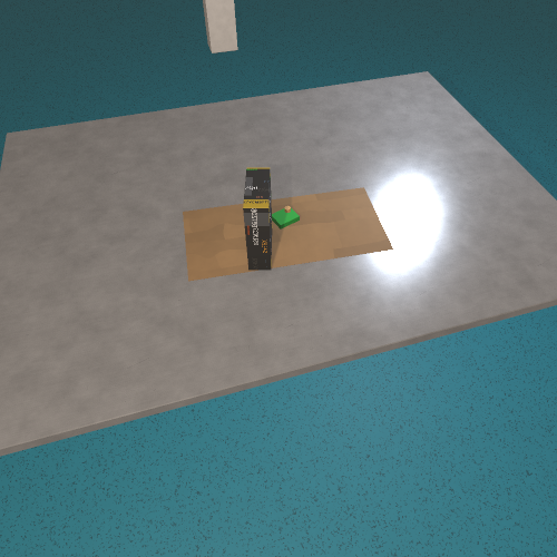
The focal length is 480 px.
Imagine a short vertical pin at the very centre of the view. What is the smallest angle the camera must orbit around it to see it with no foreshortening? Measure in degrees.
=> 51
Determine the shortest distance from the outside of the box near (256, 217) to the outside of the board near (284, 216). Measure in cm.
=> 1.9
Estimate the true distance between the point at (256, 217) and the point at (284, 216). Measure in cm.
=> 24.1
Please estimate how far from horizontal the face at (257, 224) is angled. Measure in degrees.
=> 90
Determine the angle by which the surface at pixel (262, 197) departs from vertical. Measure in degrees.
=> 89
